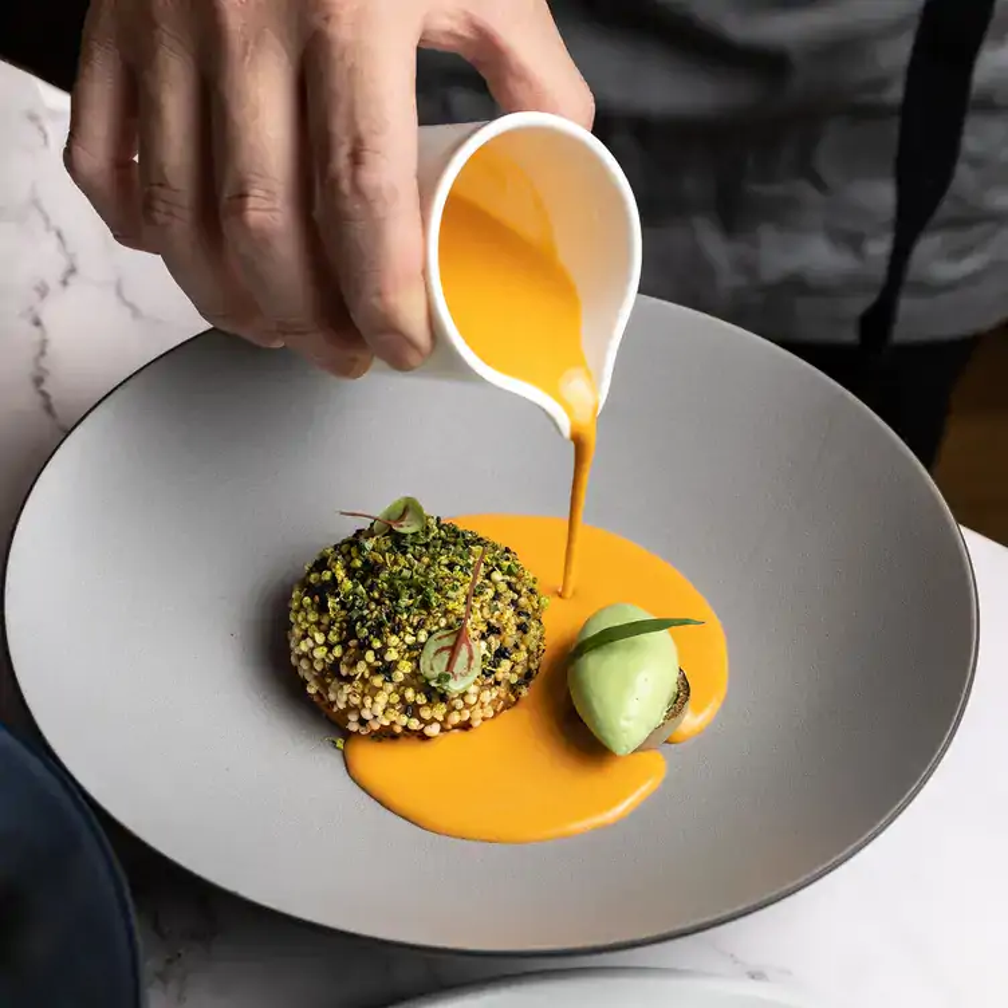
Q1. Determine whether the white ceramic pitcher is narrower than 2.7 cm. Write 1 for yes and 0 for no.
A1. 0

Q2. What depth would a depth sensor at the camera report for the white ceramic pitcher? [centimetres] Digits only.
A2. 40

